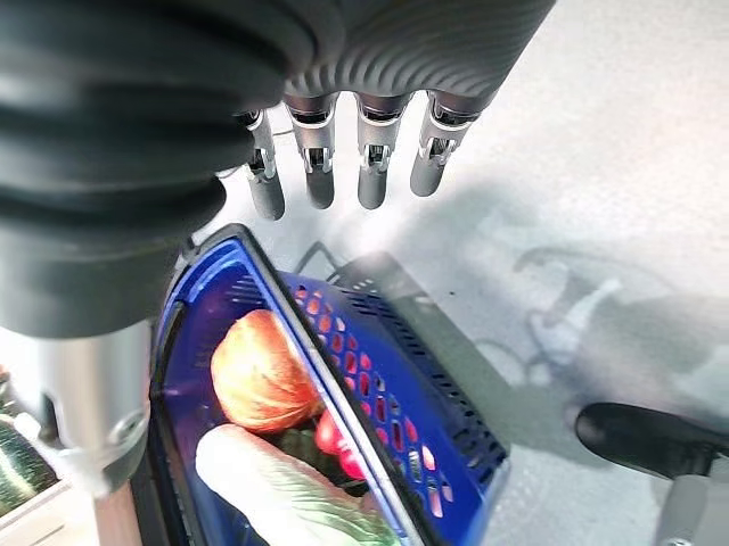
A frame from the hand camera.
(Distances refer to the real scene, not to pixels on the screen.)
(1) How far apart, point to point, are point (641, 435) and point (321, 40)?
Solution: About 56.0cm, straight-line.
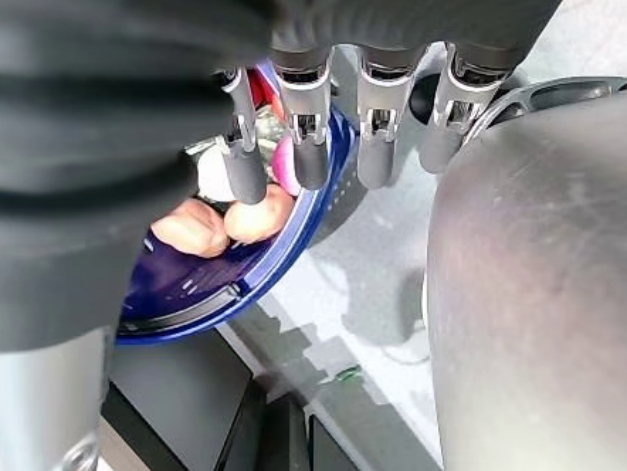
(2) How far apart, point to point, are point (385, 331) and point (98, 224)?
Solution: About 73.8cm, straight-line.
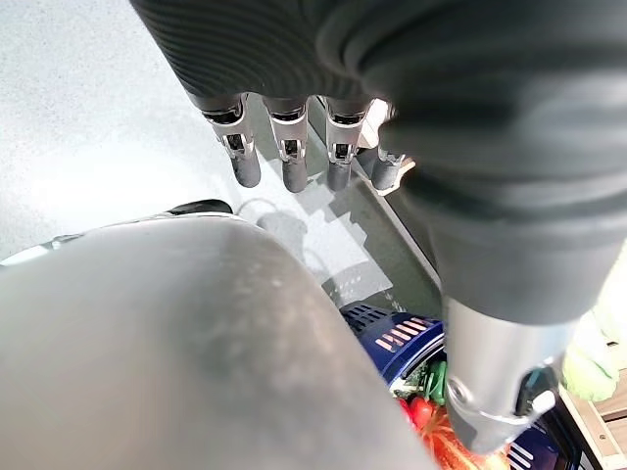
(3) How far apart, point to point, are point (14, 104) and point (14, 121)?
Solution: About 3.1cm, straight-line.
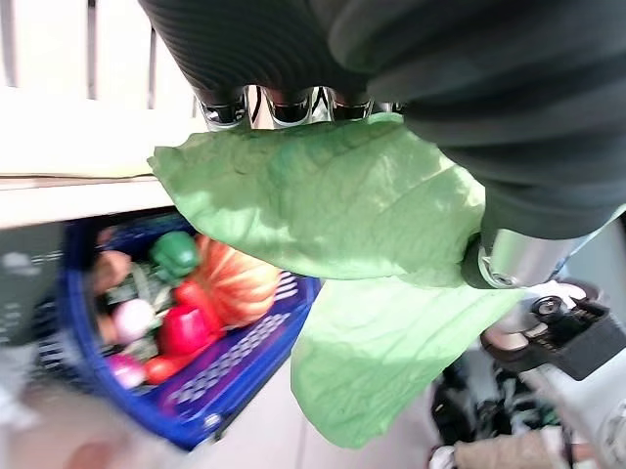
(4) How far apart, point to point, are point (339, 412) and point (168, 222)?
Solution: About 49.3cm, straight-line.
